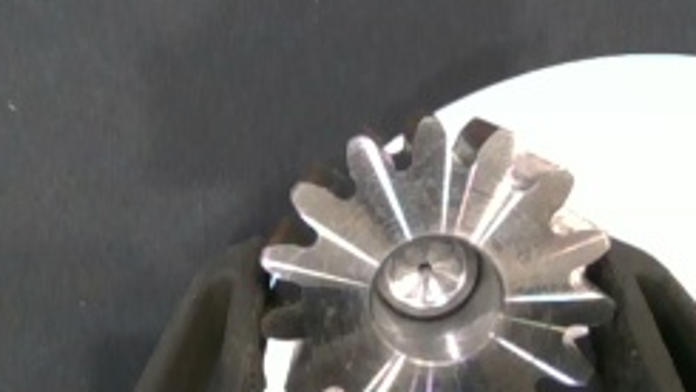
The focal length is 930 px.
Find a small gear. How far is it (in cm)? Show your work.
Pixel: (444, 311)
Opposite edges: (298, 296), (587, 283)
Size in the image = √((587 - 298)² + (296 - 283)²) = 289 px
Physical size ≈ 3.4 cm
Distance = focal length · physical size / size in the image = 930 · 3.4 / 289 = 10.9 cm
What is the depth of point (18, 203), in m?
0.162
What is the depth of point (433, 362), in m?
0.108
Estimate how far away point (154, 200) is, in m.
0.161
